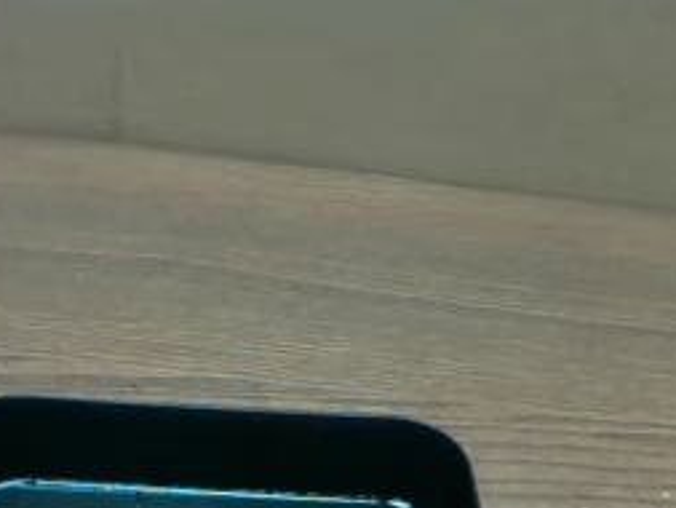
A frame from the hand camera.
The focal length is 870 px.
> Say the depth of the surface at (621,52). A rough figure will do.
58 cm.
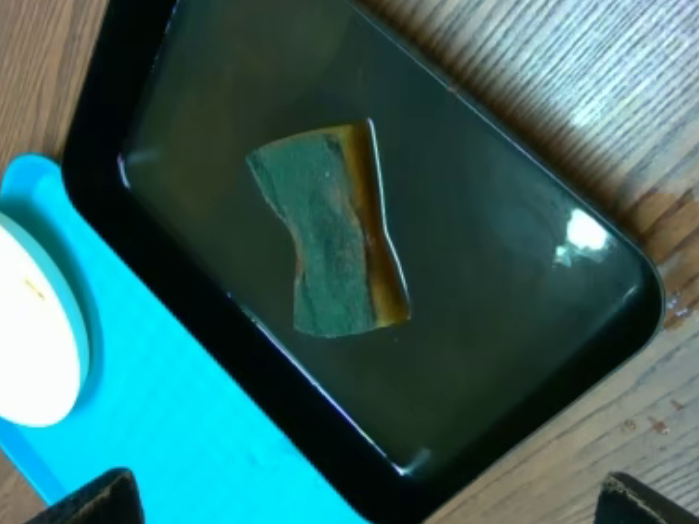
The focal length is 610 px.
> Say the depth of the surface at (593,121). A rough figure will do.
23 cm.
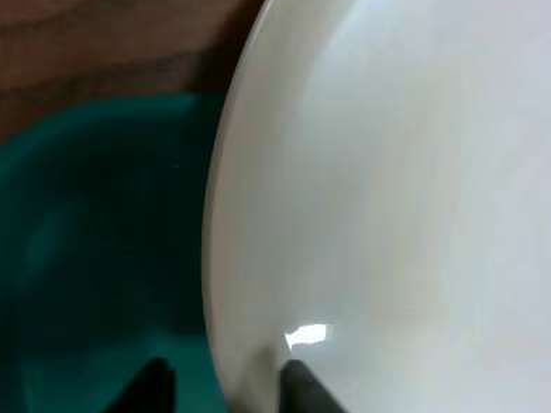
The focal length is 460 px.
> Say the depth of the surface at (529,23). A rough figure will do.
11 cm.
